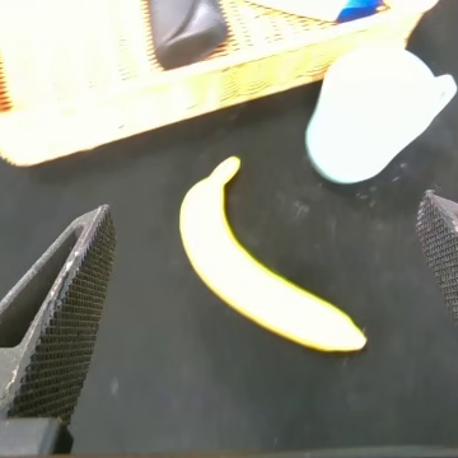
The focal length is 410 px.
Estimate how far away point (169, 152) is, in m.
0.369
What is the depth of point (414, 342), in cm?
33.0
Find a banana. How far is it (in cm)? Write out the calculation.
Pixel: (260, 275)
Edges: (195, 185), (312, 348)
Size in pixels = √((312 − 195)² + (348 − 185)²) = 201 px
True size ≈ 16.0 cm
Depth = focal length × true size / size in pixels = 410 × 16.0 / 201 = 32.6 cm
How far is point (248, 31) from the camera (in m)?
0.398
